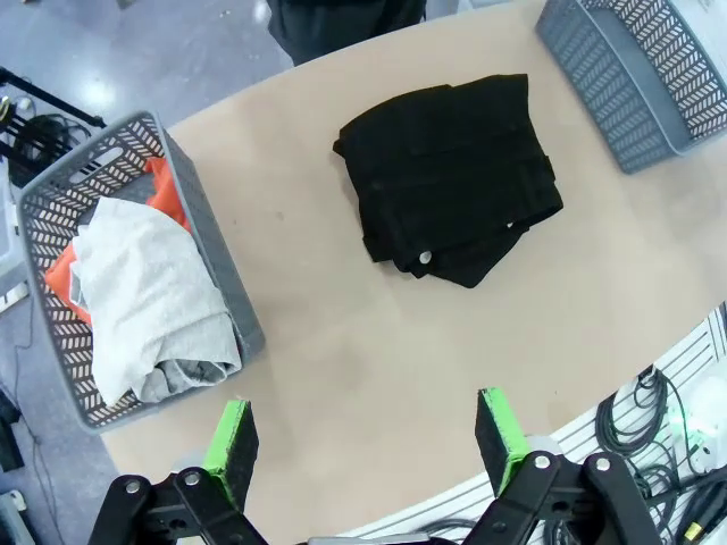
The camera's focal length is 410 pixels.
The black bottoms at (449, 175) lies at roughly 42.9 cm from the camera.
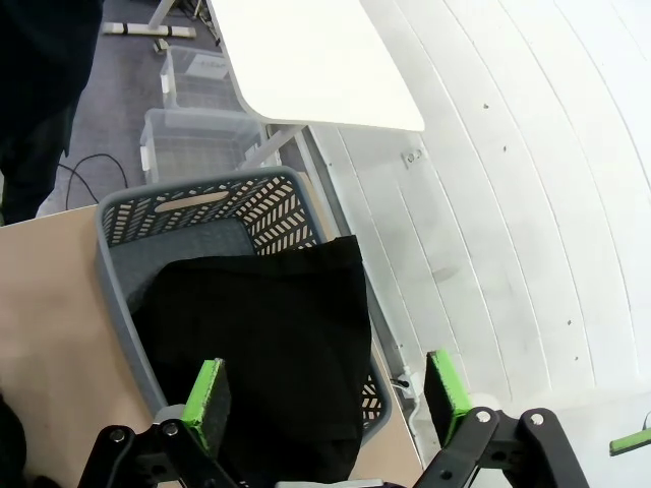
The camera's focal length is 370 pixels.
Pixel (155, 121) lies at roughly 125.2 cm from the camera.
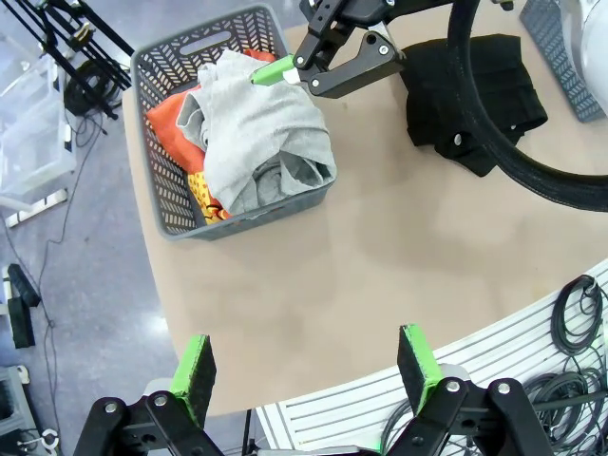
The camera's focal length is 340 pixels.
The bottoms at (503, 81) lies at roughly 44.0 cm from the camera.
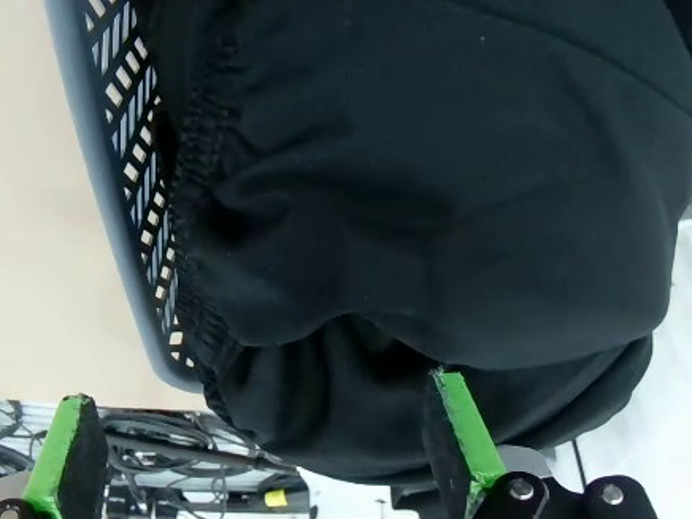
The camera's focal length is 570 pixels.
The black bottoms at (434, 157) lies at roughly 15.5 cm from the camera.
